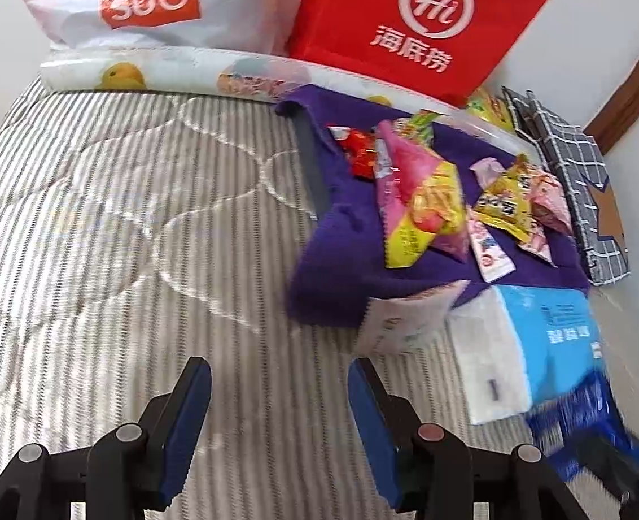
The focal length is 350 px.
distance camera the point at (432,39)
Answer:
That's 31.7 centimetres.
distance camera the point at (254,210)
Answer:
That's 24.1 centimetres.
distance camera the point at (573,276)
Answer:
That's 32.8 centimetres.
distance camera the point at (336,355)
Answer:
That's 20.4 centimetres.
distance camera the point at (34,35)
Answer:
That's 27.1 centimetres.
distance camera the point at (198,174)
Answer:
That's 24.0 centimetres.
